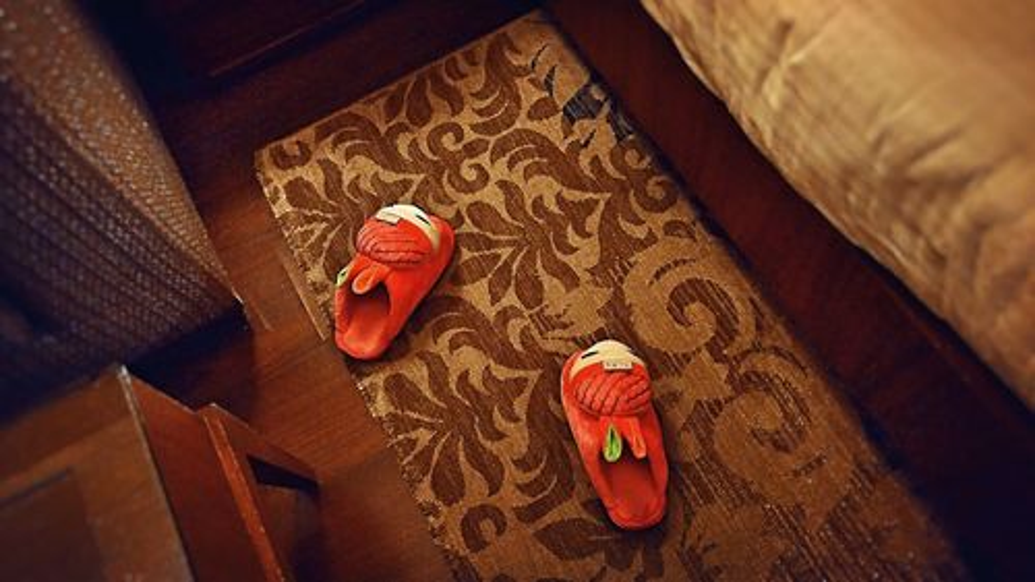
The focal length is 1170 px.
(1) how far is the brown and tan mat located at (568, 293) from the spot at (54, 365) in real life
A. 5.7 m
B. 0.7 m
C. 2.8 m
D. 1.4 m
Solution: B
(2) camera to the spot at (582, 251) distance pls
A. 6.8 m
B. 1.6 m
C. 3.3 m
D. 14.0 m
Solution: B
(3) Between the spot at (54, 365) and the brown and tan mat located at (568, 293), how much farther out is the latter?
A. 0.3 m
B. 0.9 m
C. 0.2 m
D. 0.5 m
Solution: A
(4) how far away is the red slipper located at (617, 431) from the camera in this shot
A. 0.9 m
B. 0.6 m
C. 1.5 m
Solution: C
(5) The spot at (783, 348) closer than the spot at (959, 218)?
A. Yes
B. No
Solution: B
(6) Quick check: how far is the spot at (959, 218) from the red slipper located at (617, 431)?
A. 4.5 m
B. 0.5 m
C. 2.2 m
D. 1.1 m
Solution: B
